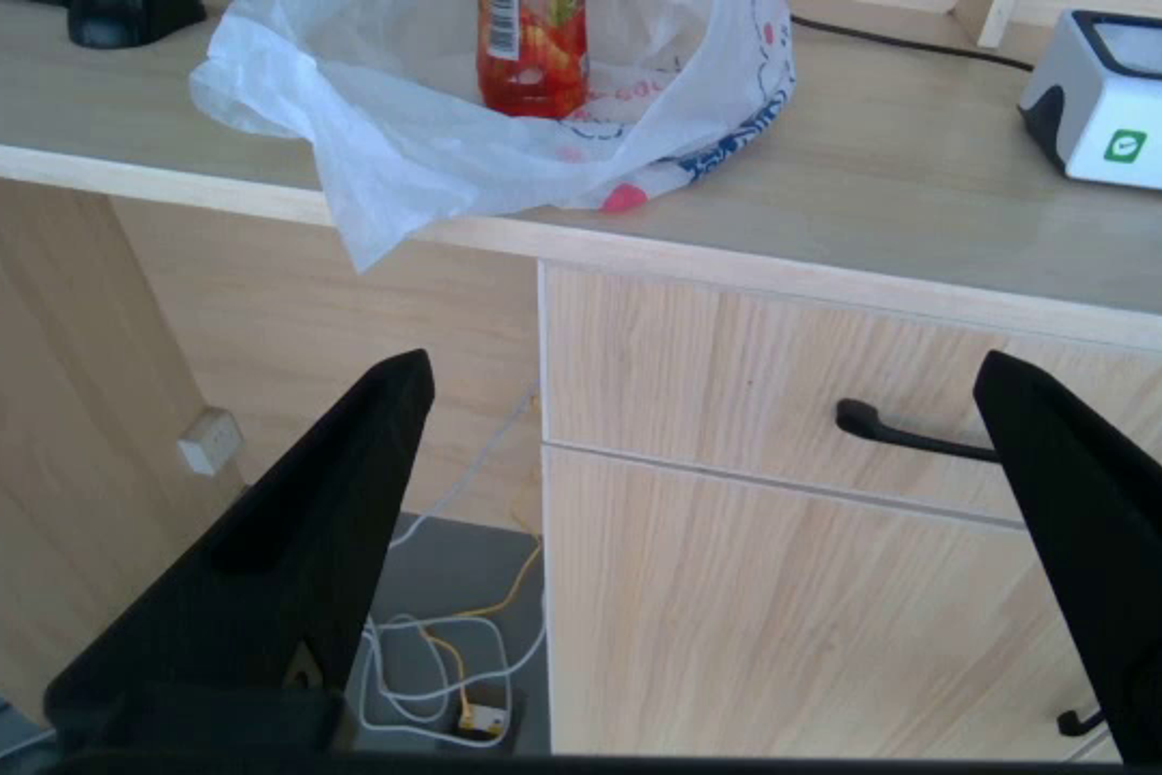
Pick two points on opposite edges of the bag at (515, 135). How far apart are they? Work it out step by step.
True size ≈ 22.8 cm
Edges: (267, 135), (758, 135)
Size in pixels = 758 − 267 = 491 px
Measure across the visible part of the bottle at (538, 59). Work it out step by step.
True size ≈ 5.8 cm
Edges: (478, 59), (586, 59)
Size in pixels = 586 − 478 = 108 px
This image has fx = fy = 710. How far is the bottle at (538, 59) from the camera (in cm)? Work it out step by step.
Distance = focal length × true size ÷ size in pixels = 710 × 5.8 ÷ 108 = 38.1 cm
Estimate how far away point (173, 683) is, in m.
0.064
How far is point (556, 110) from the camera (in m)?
0.398
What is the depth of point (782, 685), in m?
0.572
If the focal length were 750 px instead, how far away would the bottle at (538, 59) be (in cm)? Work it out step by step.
Distance = focal length × true size ÷ size in pixels = 750 × 5.8 ÷ 108 = 40.3 cm
